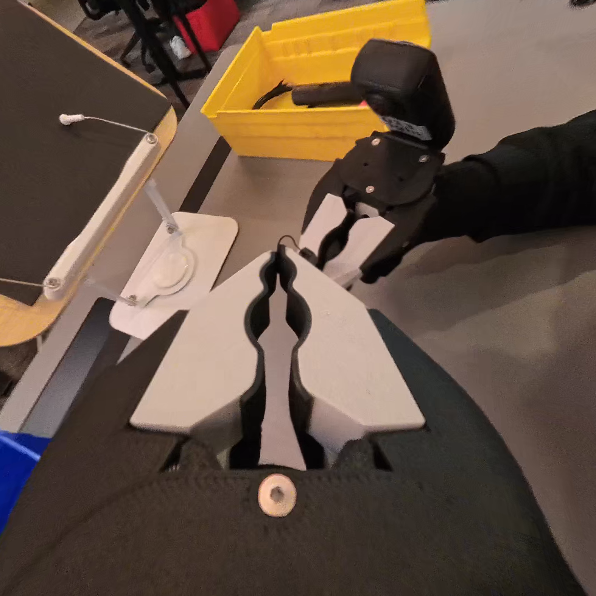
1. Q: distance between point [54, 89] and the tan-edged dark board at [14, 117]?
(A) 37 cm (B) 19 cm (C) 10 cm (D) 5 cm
(D)
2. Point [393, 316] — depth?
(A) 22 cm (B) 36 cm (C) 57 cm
(B)
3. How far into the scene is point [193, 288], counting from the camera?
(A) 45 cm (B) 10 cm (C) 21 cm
(A)
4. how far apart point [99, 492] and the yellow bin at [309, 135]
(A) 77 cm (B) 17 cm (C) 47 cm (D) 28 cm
(C)
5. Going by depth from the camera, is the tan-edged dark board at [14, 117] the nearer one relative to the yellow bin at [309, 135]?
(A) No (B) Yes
(B)
